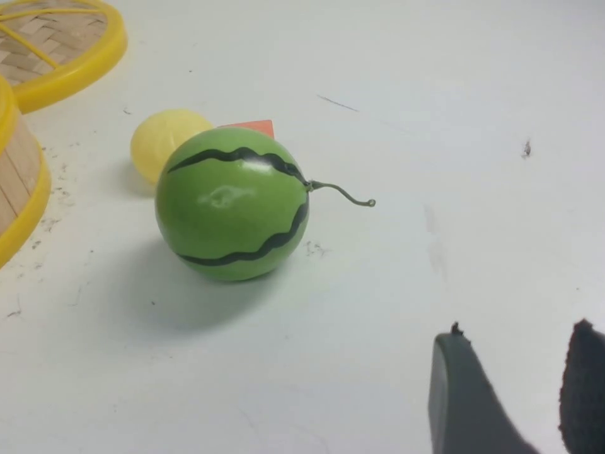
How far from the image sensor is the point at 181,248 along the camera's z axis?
0.264 meters

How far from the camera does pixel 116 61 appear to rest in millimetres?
511

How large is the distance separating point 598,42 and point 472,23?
0.330 ft

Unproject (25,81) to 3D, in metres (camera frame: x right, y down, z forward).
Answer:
(-0.222, -0.117, 0.458)

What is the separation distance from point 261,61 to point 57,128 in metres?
0.172

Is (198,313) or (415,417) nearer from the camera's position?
(415,417)

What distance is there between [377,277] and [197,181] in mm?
104

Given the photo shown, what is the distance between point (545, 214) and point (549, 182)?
0.028 meters

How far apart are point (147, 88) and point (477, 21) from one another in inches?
11.20

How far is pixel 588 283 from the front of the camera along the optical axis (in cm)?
27.4

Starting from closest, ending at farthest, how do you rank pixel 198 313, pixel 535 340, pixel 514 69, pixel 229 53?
pixel 535 340 → pixel 198 313 → pixel 514 69 → pixel 229 53

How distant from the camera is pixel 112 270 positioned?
0.315 meters

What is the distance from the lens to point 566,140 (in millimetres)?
358

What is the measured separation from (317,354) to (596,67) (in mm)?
310

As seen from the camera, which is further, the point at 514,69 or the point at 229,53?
the point at 229,53

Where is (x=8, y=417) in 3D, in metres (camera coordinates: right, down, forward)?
(-0.131, 0.085, 0.253)

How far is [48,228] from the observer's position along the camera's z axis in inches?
13.77

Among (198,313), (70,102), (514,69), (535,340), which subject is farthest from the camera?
(70,102)

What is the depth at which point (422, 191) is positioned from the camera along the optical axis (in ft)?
1.110

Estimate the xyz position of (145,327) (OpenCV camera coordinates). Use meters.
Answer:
(-0.078, 0.050, 0.283)

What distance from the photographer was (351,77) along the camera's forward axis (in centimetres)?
44.7

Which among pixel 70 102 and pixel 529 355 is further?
pixel 70 102

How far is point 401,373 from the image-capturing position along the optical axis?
0.248 meters
